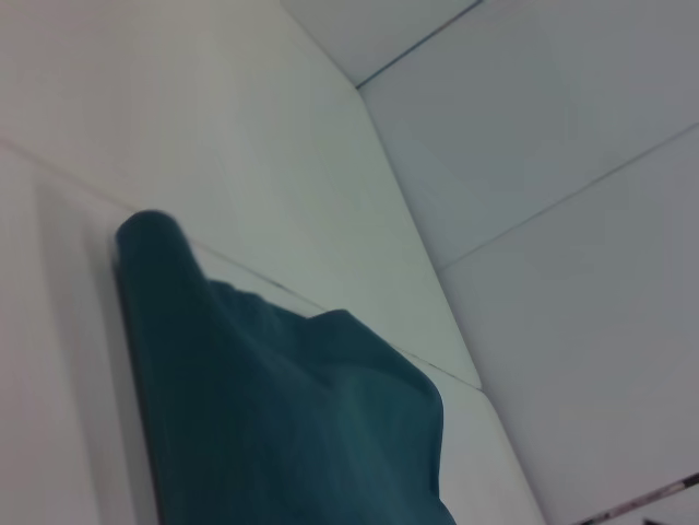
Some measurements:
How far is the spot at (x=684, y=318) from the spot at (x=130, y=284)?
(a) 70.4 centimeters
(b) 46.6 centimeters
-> a
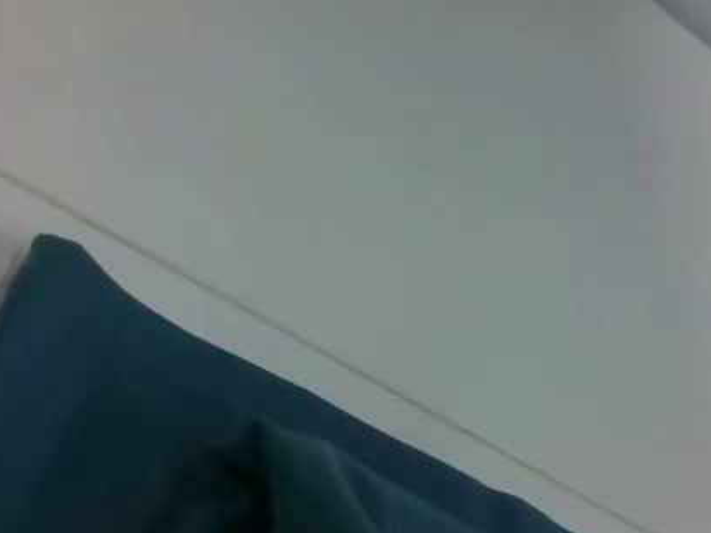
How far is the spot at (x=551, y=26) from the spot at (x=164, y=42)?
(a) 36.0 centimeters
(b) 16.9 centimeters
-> a
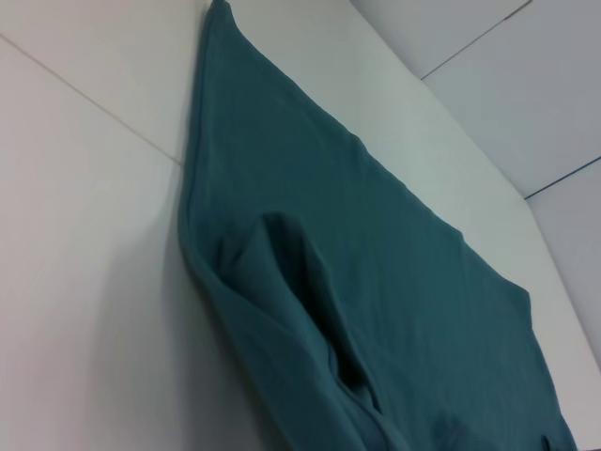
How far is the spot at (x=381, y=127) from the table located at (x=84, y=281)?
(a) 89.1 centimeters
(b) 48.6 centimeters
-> b
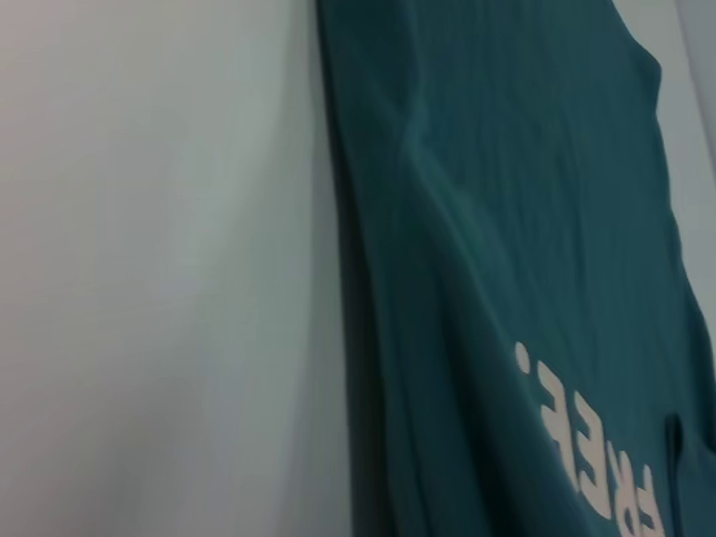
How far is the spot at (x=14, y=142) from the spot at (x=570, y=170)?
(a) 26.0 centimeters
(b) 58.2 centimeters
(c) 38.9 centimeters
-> c
